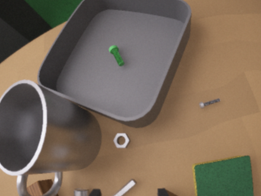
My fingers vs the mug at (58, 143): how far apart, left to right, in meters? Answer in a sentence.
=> For the fingers to line up with the mug at (58, 143), the hand should shift 0.057 m left.
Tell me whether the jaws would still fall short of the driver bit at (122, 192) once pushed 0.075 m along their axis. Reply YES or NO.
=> NO
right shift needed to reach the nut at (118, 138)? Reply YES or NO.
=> NO
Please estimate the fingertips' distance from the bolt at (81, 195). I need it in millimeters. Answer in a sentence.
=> Measured at the fingertips, my distance to the bolt at (81, 195) is 101 mm.
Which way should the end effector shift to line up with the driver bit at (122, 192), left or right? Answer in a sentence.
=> With respect to the fingers, the driver bit at (122, 192) is located on the left.
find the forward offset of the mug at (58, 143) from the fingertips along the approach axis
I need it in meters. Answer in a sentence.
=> Along where the gripper points, the separation between its tips and the mug at (58, 143) is 0.028 m.
